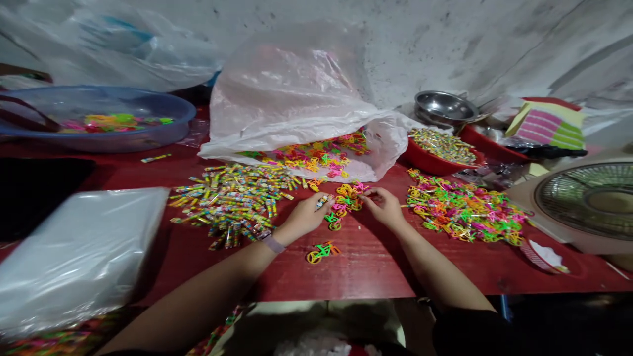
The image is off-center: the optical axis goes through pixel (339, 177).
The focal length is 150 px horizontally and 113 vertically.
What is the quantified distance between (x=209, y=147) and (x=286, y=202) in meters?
0.270

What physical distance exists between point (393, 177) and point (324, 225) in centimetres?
37.7

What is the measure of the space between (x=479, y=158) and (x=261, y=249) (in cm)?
91.6

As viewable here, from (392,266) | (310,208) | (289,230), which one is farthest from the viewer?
(392,266)

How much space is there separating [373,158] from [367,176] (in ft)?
0.472

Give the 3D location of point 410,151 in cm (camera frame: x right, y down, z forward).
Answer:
(32.3, -15.6, 70.2)

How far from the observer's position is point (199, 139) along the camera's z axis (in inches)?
20.83

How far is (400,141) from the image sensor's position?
513 millimetres

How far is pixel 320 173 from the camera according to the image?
553 millimetres

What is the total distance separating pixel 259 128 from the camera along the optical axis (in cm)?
39.9

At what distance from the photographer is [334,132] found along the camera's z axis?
0.378 meters

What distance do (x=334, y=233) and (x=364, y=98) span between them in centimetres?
107.6

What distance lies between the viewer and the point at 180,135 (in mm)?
523

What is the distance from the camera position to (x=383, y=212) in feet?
1.189

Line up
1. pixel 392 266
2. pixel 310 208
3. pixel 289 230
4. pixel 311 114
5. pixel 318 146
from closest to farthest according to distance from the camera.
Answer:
pixel 289 230, pixel 310 208, pixel 392 266, pixel 311 114, pixel 318 146

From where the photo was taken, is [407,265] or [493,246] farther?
[493,246]

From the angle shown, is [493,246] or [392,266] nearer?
[392,266]

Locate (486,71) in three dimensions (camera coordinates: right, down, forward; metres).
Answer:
(0.853, -0.818, 0.901)

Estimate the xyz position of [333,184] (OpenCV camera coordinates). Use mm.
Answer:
(-19, 29, 517)

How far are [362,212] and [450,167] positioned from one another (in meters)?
0.460

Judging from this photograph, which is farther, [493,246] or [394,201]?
[493,246]

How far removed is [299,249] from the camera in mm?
351

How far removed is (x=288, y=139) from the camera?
39.6 cm
